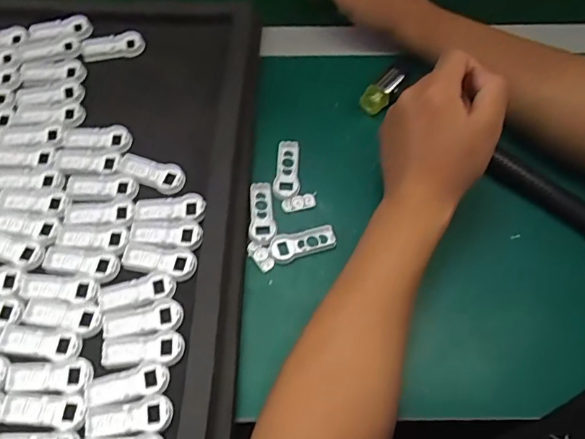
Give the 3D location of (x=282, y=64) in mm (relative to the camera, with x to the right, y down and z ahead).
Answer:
(-11, -160, 506)

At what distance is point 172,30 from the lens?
0.478 metres

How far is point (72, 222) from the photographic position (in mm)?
392

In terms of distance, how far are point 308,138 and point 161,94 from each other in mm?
141

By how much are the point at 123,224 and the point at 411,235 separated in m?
0.224

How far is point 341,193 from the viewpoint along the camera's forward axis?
43.3cm

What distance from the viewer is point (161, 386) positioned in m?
0.339

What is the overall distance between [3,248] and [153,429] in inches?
7.31

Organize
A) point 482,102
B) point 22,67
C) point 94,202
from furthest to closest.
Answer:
point 22,67, point 94,202, point 482,102

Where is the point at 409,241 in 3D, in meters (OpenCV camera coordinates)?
(0.086, 0.016, 0.360)

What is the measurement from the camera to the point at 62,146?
41.9 cm

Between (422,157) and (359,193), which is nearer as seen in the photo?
(422,157)

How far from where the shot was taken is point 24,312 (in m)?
0.362

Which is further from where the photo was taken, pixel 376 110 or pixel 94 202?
pixel 376 110

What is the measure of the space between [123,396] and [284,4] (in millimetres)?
386

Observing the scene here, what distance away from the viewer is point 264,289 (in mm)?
405

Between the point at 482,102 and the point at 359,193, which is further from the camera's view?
the point at 359,193

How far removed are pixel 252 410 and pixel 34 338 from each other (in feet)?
0.549

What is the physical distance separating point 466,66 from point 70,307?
0.339m

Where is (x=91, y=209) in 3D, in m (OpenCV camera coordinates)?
(-0.162, -0.008, 0.396)

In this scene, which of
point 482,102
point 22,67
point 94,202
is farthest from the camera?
point 22,67

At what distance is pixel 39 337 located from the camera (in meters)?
0.355

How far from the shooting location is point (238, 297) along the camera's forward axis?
395 millimetres
